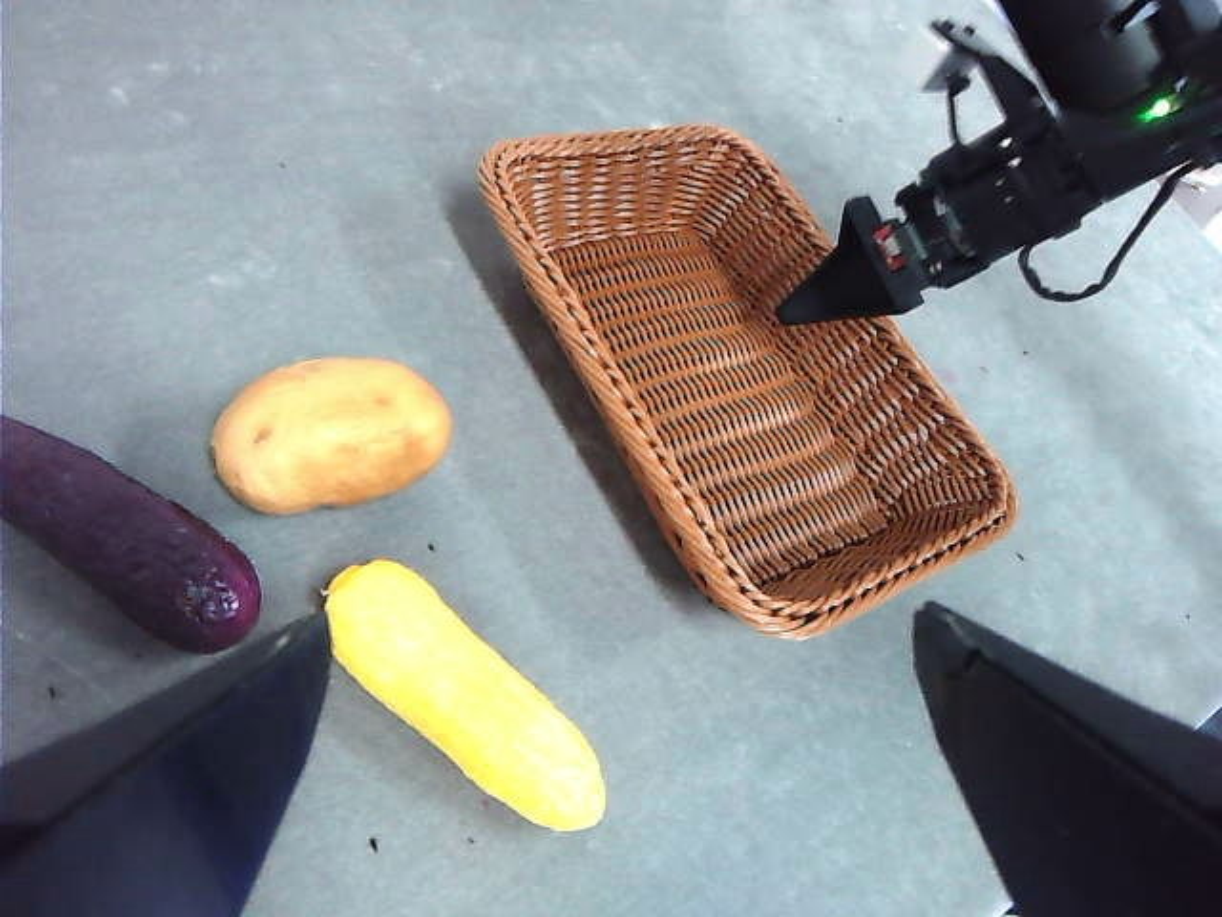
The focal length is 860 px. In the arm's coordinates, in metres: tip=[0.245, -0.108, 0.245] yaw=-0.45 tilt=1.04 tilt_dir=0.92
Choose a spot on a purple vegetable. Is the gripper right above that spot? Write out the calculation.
Purple vegetable: at (126, 541)
Going straight down, the gripper lands at: (414, 913)
Error right in the image ≈ -0.122 m
Error up in the image ≈ 0.105 m
Image right, in the arm's axes = (cos(yaw), sin(yaw)) = (cos(-0.45), sin(-0.45)) = (0.900, -0.435)
Image up, in the arm's axes = (-sin(yaw), cos(yaw)) = (0.435, 0.900)
Move = error right · image right + error up · image up = -0.122 · (0.900, -0.435) + 0.105 · (0.435, 0.900) = (-0.064, 0.148) m
Goal = tip + move = (0.245, -0.108) + (-0.064, 0.148) = (0.181, 0.040) m
Length of the move = √((-0.064)² + 0.148²) = 0.161 m
Lined up (within 0.02 m)? 0.161 ≥ 0.02, so no
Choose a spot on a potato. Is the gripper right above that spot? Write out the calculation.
Potato: at (333, 436)
Going straight down, the gripper lands at: (414, 913)
Error right in the image ≈ -0.063 m
Error up in the image ≈ 0.157 m
Image right, in the arm's axes = (cos(yaw), sin(yaw)) = (cos(-0.45), sin(-0.45)) = (0.900, -0.435)
Image up, in the arm's axes = (-sin(yaw), cos(yaw)) = (0.435, 0.900)
Move = error right · image right + error up · image up = -0.063 · (0.900, -0.435) + 0.157 · (0.435, 0.900) = (0.012, 0.169) m
Goal = tip + move = (0.245, -0.108) + (0.012, 0.169) = (0.257, 0.061) m
Length of the move = √(0.012² + 0.169²) = 0.169 m
Lined up (within 0.02 m)? 0.169 ≥ 0.02, so no
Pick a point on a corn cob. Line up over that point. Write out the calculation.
Corn cob: at (463, 692)
Going straight down, the gripper lands at: (414, 913)
Error right in the image ≈ 0.002 m
Error up in the image ≈ 0.067 m
Image right, in the arm's axes = (cos(yaw), sin(yaw)) = (cos(-0.45), sin(-0.45)) = (0.900, -0.435)
Image up, in the arm's axes = (-sin(yaw), cos(yaw)) = (0.435, 0.900)
Move = error right · image right + error up · image up = 0.002 · (0.900, -0.435) + 0.067 · (0.435, 0.900) = (0.031, 0.059) m
Goal = tip + move = (0.245, -0.108) + (0.031, 0.059) = (0.276, -0.049) m
Length of the move = √(0.031² + 0.059²) = 0.067 m
Lined up to begin with (within 0.02 m)? 0.067 ≥ 0.02, so no
